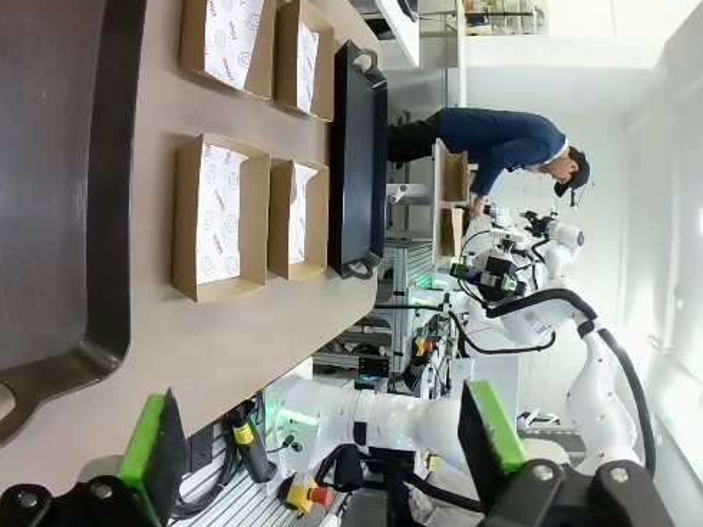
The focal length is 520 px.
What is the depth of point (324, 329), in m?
0.814
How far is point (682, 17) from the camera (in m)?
3.333
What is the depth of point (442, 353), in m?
2.904
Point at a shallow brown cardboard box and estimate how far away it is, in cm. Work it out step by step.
Position in the image: (254, 168)
Endpoints: (217, 300), (224, 136)
Size in the image = sqrt((224 - 217)**2 + (300 - 136)**2) = 164 px
Real size ~ 15.6 cm
Distance = focal length * real size / size in the image = 520 * 15.6 / 164 = 49.5 cm
